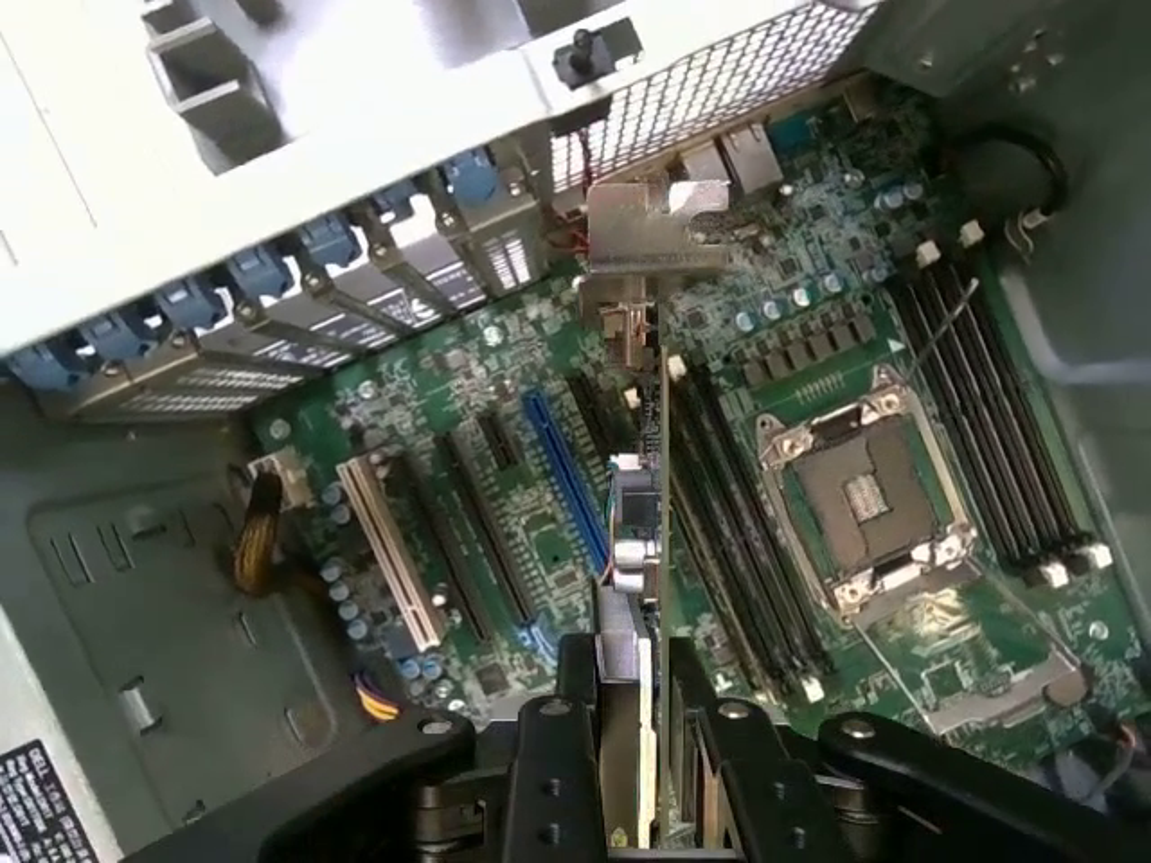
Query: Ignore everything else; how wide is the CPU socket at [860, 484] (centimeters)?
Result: 7.8 cm
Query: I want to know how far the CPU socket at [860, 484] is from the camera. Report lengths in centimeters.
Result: 30.6 cm
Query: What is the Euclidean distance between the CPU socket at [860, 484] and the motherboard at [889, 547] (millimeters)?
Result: 30 mm
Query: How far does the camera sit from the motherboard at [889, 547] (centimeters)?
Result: 30.6 cm
